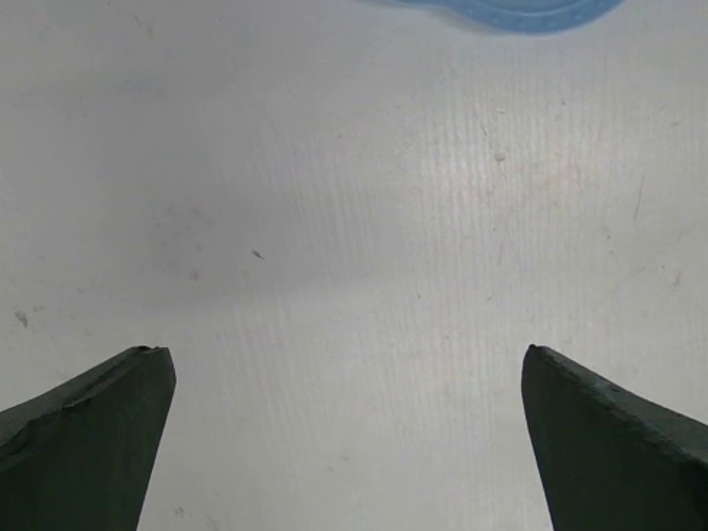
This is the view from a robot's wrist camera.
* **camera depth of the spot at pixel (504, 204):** 33.1 centimetres
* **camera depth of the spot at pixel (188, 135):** 31.9 centimetres
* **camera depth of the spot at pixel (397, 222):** 33.2 centimetres
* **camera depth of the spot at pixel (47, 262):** 33.2 centimetres
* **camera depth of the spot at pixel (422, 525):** 37.6 centimetres
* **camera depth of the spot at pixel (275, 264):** 33.5 centimetres
